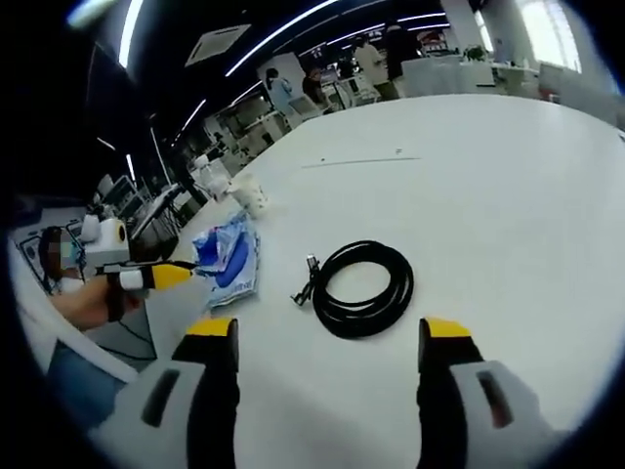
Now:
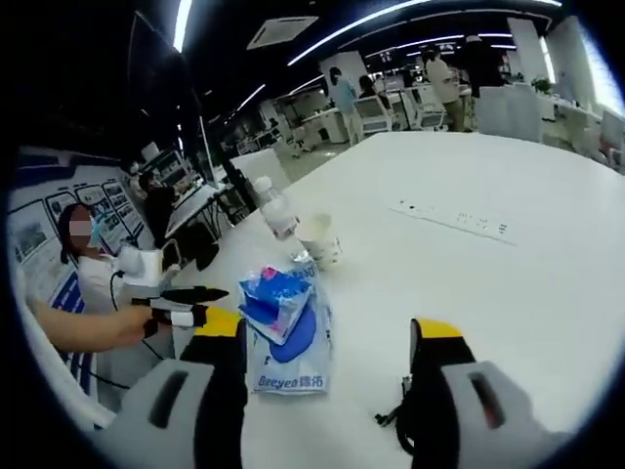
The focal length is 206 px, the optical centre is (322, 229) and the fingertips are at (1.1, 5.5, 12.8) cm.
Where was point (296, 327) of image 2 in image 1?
[233, 256]
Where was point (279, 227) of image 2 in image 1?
[217, 190]
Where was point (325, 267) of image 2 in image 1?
[255, 214]
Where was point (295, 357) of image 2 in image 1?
[233, 278]
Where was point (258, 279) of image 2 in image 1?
[206, 237]
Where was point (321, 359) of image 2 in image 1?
[250, 269]
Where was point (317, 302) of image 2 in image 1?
[248, 236]
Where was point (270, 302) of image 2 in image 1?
[213, 243]
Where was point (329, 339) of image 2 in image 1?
[257, 255]
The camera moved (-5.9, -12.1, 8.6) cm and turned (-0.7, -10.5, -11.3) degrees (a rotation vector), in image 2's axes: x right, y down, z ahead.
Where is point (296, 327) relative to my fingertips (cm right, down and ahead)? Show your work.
Same point in image 1: (233, 256)
Lens distortion: too large to triangulate
Depth ≈ 26.5 cm
Right of the camera ≈ -3.7 cm
Down from the camera ≈ 13.8 cm
From the fingertips = (right, down, depth) - fingertips = (-3.7, 13.8, 26.5) - (1.1, 5.5, 12.8) = (-4.8, 8.3, 13.7) cm
Between the fingers? no
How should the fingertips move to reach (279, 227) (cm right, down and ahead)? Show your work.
Same point in image 1: (217, 190)
Lens distortion: too large to triangulate
Depth ≈ 35.1 cm
Right of the camera = (x - centre x) * depth / focal length = (279 - 322) * 35.1 / 206 = -7.3 cm
Down from the camera = (y - centre y) * depth / focal length = (227 - 229) * 35.1 / 206 = -0.3 cm
From the fingertips = (right, down, depth) - fingertips = (-7.3, -0.3, 35.1) - (1.1, 5.5, 12.8) = (-8.4, -5.8, 22.3) cm
Between the fingers? no
